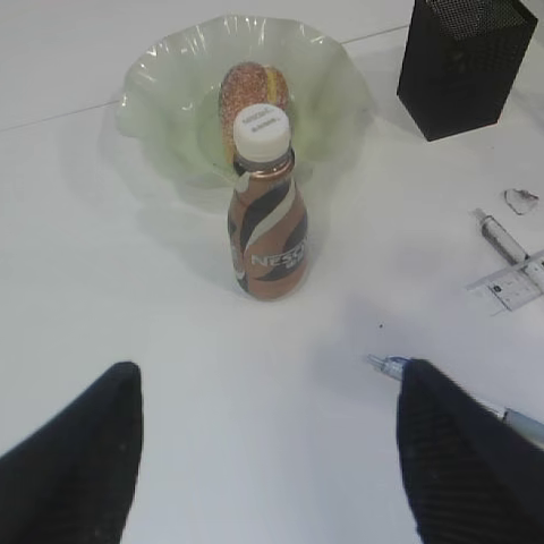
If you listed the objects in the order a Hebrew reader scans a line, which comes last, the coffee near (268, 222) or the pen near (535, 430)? the coffee
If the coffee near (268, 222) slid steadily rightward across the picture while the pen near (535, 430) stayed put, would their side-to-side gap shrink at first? yes
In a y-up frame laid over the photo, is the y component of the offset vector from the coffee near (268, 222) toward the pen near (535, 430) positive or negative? negative
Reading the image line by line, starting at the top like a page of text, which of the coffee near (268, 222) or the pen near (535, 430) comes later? the pen
